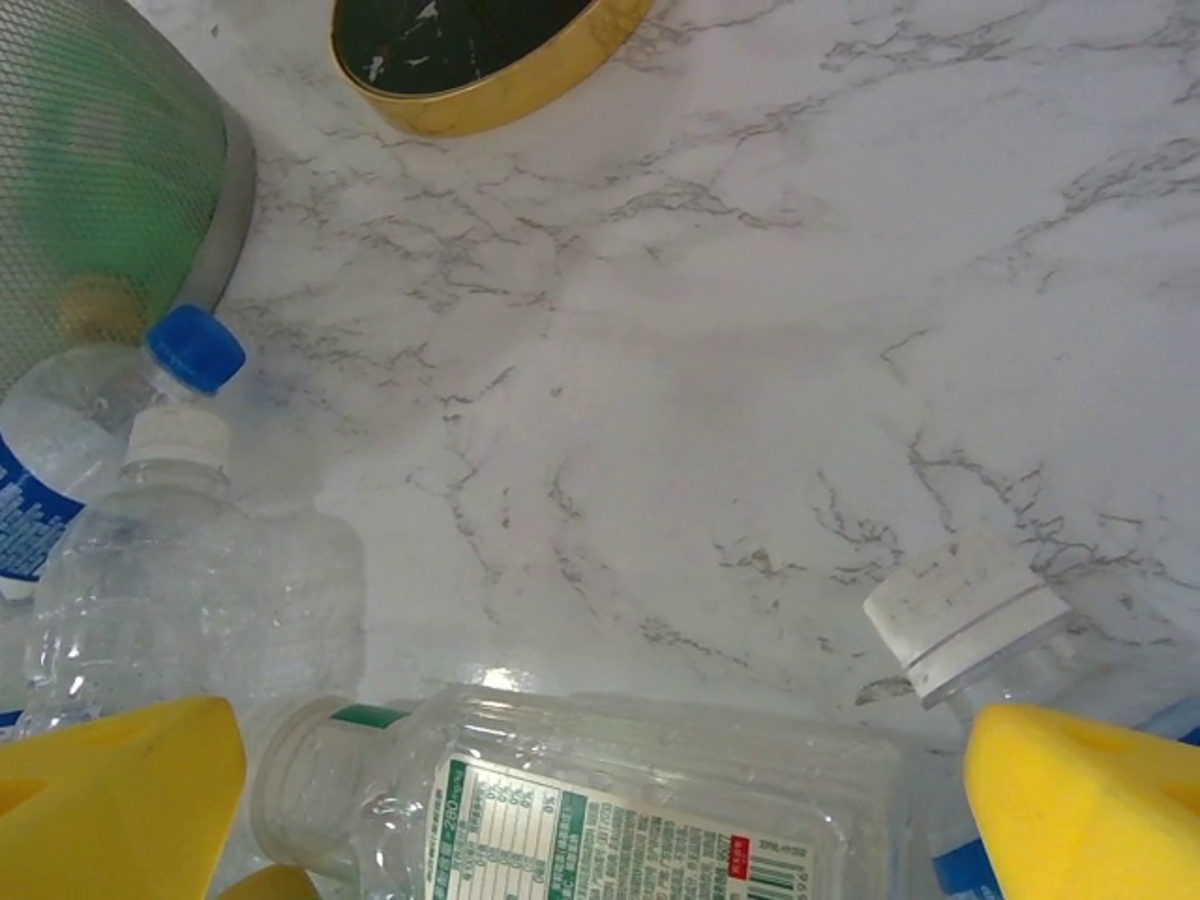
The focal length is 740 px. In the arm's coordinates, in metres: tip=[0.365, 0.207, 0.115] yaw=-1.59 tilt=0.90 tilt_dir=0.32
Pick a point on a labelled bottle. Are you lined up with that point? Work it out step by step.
Labelled bottle: pixel (977, 629)
Going straight down, the gripper lands at: (702, 748)
Gap right in the image ≈ 0.048 m
Gap up in the image ≈ 0.019 m
Image right, in the arm's axes = (cos(yaw), sin(yaw)) = (cos(-1.59), sin(-1.59)) = (-0.019, -1.000)
Image up, in the arm's axes = (-sin(yaw), cos(yaw)) = (1.000, -0.019)
Move = gap right · image right + gap up · image up = 0.048 · (-0.019, -1.000) + 0.019 · (1.000, -0.019) = (0.018, -0.048) m
Goal = tip + move = (0.365, 0.207) + (0.018, -0.048) = (0.383, 0.159) m
Distance to move = √(0.018² + (-0.048)²) = 0.051 m
Lined up (within 0.02 m)? 0.051 ≥ 0.02, so no
